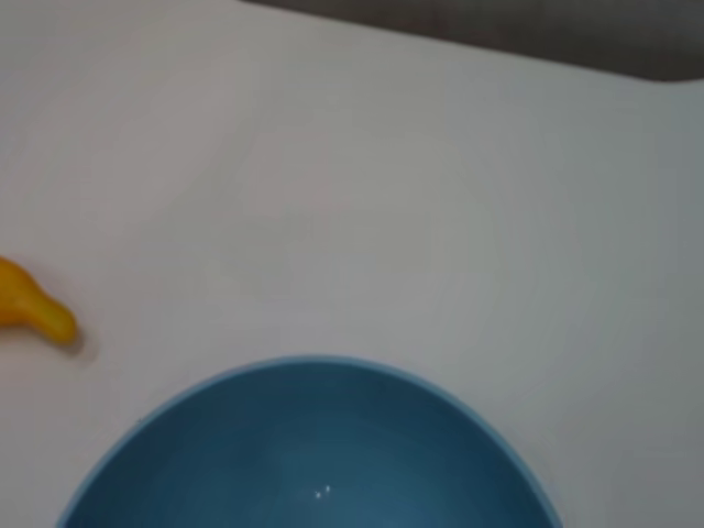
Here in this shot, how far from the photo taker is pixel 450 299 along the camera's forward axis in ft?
1.071

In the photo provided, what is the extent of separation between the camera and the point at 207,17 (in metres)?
0.518

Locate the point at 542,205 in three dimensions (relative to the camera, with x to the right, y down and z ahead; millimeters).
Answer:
(101, -33, 367)

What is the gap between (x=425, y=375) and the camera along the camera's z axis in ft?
0.980

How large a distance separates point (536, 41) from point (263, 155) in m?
0.218

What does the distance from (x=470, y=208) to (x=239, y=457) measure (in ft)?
0.624

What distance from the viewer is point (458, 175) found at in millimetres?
386

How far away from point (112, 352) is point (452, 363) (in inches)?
6.23

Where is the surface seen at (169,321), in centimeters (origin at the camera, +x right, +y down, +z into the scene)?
(-9.2, 2.7, 32.5)

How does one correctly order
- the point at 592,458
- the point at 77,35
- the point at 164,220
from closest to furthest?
the point at 592,458
the point at 164,220
the point at 77,35

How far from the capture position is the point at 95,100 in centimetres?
44.9

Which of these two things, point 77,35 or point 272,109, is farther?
point 77,35

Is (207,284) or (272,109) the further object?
(272,109)

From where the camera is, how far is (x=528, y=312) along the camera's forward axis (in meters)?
0.319

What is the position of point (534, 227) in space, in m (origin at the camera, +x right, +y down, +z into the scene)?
(0.093, -0.021, 0.356)

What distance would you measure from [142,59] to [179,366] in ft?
0.885

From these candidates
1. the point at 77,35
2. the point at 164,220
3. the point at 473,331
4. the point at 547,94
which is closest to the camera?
the point at 473,331

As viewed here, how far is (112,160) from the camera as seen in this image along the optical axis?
408 mm

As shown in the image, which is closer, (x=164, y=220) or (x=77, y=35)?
(x=164, y=220)

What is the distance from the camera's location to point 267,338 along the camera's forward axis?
1.035 ft

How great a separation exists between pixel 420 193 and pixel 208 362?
5.98 inches

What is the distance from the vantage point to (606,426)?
28.0 centimetres

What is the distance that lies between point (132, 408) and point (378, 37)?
0.320 m
